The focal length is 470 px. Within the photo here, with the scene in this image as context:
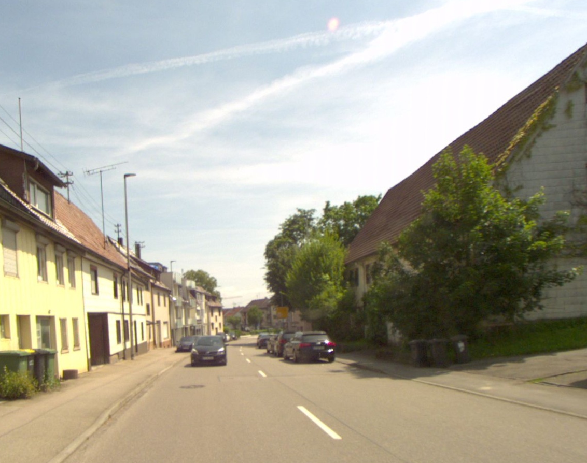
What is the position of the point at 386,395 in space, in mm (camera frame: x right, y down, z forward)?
(2231, 4009, 11721)

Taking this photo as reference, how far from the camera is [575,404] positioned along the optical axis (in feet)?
31.6

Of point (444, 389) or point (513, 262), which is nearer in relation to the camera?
point (444, 389)

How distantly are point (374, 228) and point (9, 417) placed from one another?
97.1 ft

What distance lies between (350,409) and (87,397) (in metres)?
6.12

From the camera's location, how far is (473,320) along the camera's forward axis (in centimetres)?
1736

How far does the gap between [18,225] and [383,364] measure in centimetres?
1437

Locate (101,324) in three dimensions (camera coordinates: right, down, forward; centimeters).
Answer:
(-876, 407, 2007)

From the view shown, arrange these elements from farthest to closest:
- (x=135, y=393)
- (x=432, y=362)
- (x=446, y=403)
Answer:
(x=432, y=362), (x=135, y=393), (x=446, y=403)

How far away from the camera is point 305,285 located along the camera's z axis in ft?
108

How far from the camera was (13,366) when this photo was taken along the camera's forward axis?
890 cm

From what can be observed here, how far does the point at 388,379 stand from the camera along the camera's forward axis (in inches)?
610

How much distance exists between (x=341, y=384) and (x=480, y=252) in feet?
21.7

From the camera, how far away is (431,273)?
1775 cm

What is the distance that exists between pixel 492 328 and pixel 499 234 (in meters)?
3.33

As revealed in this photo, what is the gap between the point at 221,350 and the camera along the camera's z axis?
22.2 meters

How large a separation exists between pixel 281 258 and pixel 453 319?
4085cm

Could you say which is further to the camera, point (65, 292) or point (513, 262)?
point (513, 262)

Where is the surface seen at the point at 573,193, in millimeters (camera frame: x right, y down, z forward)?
(9541, -1006, 19962)

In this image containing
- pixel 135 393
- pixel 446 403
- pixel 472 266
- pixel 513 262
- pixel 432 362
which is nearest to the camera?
pixel 446 403

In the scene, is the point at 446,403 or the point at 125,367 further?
the point at 125,367

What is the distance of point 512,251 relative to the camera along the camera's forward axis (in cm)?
1704

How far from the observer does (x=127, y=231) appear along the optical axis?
2476 centimetres
